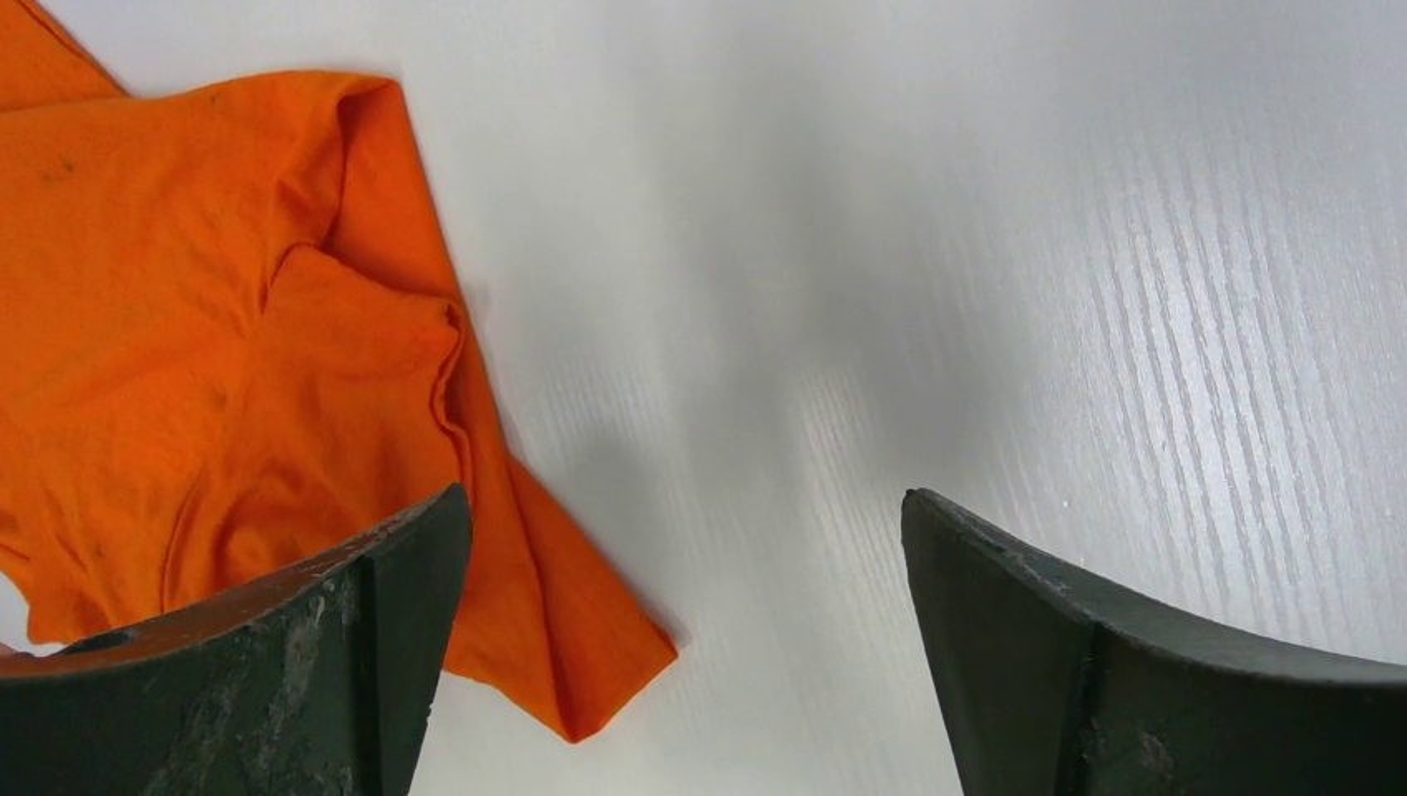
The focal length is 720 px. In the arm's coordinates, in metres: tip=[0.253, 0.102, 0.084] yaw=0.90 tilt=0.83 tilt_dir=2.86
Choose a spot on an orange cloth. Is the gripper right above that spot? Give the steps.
Orange cloth: at (246, 397)
Spot straight below the gripper: (779, 445)
Error right in the picture: about -0.216 m
Error up in the picture: about 0.005 m
Picture right, in the arm's axes = (cos(yaw), sin(yaw)) = (cos(0.90), sin(0.90)) = (0.622, 0.783)
Picture up, in the arm's axes = (-sin(yaw), cos(yaw)) = (-0.783, 0.622)
Move = error right * picture right + error up * picture up = -0.216 * (0.622, 0.783) + 0.005 * (-0.783, 0.622) = (-0.138, -0.166) m
New position = tip + move = (0.253, 0.102) + (-0.138, -0.166) = (0.115, -0.064) m
Length of the move = sqrt((-0.138)^2 + (-0.166)^2) = 0.216 m
Lined up (within 0.02 m)? 0.216 >= 0.02, so no
